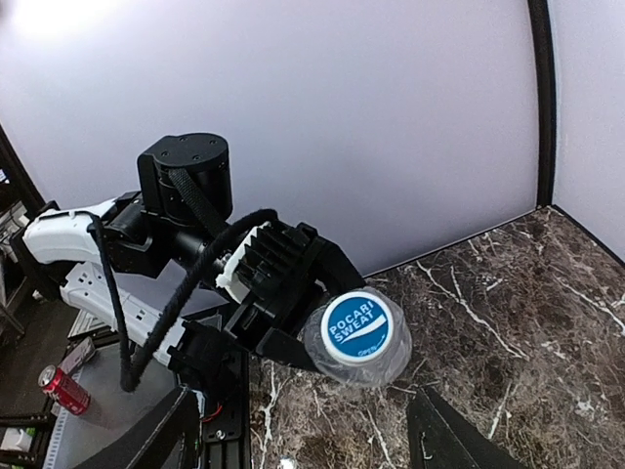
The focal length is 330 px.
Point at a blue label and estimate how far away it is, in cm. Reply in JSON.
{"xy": [358, 321], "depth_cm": 13.3}
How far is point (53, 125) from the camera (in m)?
0.439
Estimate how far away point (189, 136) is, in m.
0.244
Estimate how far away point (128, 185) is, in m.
0.520
